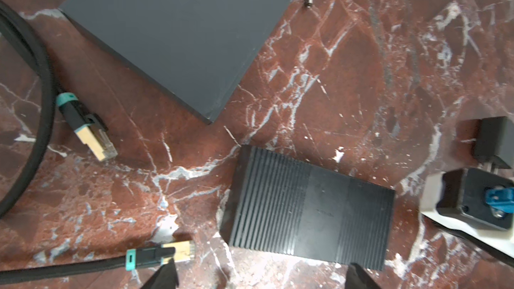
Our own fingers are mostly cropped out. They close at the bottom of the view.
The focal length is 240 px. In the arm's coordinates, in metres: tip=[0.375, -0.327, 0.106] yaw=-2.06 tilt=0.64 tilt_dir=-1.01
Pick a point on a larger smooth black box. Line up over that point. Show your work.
Larger smooth black box: at (190, 14)
Spot straight below the gripper: (215, 223)
Offset right in the image ~ -0.022 m
Offset up in the image ~ 0.133 m
Image right, in the arm's axes = (cos(yaw), sin(yaw)) = (cos(-2.06), sin(-2.06)) = (-0.470, -0.883)
Image up, in the arm's axes = (-sin(yaw), cos(yaw)) = (0.883, -0.470)
Move = offset right * image right + offset up * image up = -0.022 * (-0.470, -0.883) + 0.133 * (0.883, -0.470) = (0.128, -0.043) m
New position = tip + move = (0.375, -0.327) + (0.128, -0.043) = (0.503, -0.370) m
Length of the move = sqrt(0.128**2 + (-0.043)**2) = 0.135 m
Lined up already (within 0.02 m)? 0.135 >= 0.02, so no
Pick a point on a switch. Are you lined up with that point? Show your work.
Switch: at (308, 210)
Spot straight below the gripper: (215, 223)
Offset right in the image ~ 0.066 m
Offset up in the image ~ 0.009 m
Image right, in the arm's axes = (cos(yaw), sin(yaw)) = (cos(-2.06), sin(-2.06)) = (-0.470, -0.883)
Image up, in the arm's axes = (-sin(yaw), cos(yaw)) = (0.883, -0.470)
Move = offset right * image right + offset up * image up = 0.066 * (-0.470, -0.883) + 0.009 * (0.883, -0.470) = (-0.023, -0.063) m
New position = tip + move = (0.375, -0.327) + (-0.023, -0.063) = (0.352, -0.390) m
Length of the move = sqrt((-0.023)**2 + (-0.063)**2) = 0.067 m
Lined up (within 0.02 m)? 0.067 >= 0.02, so no
